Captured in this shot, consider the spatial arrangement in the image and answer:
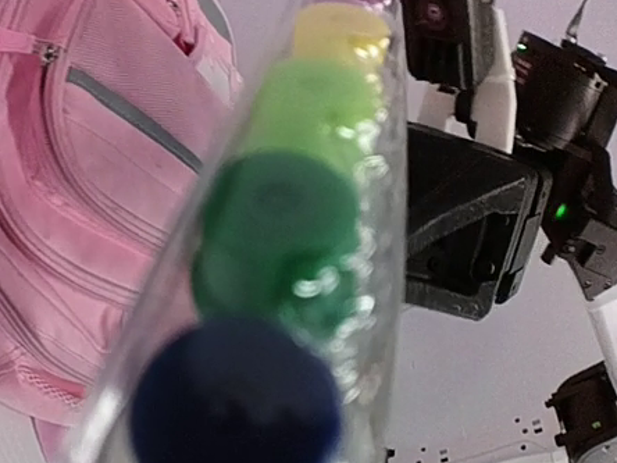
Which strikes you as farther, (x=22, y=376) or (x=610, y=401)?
(x=610, y=401)

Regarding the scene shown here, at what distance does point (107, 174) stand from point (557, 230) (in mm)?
260

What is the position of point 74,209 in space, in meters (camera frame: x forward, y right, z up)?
(0.215, -0.116, 0.012)

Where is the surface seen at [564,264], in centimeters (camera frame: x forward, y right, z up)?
(60.8, 36.6, -4.2)

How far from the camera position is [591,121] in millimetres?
244

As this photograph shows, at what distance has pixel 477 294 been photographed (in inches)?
7.78

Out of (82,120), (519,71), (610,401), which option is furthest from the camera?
(610,401)

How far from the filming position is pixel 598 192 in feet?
0.82

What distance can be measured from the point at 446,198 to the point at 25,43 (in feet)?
0.67

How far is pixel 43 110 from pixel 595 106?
297mm

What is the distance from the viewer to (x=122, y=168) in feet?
0.75

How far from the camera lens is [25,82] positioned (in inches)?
7.59

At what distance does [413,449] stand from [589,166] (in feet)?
1.23

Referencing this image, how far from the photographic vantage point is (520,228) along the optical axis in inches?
7.59

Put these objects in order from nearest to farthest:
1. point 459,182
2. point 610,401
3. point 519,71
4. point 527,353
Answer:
point 459,182 → point 519,71 → point 610,401 → point 527,353

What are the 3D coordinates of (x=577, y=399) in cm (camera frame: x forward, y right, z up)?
(39.2, 26.6, -15.7)

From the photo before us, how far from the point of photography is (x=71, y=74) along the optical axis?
0.667ft

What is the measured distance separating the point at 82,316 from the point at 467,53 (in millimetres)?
228

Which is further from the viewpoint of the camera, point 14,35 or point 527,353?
point 527,353

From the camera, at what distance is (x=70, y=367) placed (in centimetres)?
22.2

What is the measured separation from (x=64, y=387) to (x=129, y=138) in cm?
14.4

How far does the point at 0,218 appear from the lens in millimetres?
192

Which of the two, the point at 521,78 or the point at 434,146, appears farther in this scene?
the point at 521,78
